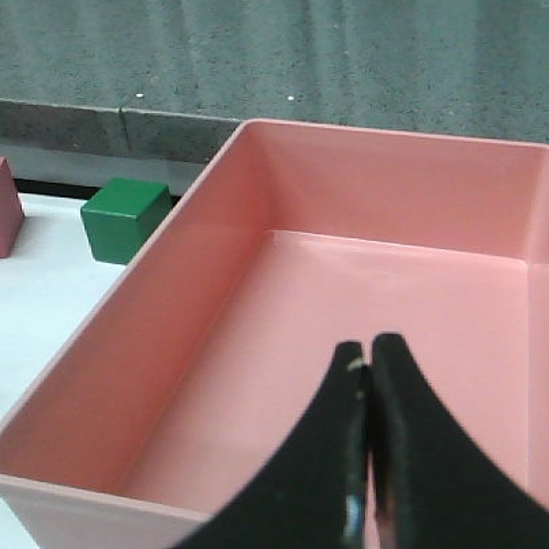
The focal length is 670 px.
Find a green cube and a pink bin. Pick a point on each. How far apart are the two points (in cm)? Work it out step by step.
Green cube: pixel (119, 218), depth ≈ 50.4 cm
Pink bin: pixel (316, 236), depth ≈ 55.6 cm
Gap across the image ≈ 14.5 cm
Depth gap = 55.6 - 50.4 = 5.2 cm
Straight-line distance = √(gap across the image² + depth gap²) = √(14.5² + 5.2²) = 15.4 cm
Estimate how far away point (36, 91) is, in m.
0.56
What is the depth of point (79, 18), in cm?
72.1
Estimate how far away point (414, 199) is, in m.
0.52
